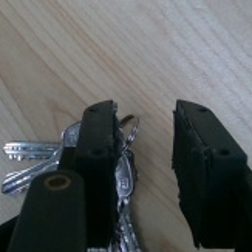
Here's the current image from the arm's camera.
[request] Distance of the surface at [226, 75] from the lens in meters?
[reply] about 0.136 m
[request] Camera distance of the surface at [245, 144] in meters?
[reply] about 0.134 m
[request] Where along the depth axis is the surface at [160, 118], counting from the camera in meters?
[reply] about 0.138 m
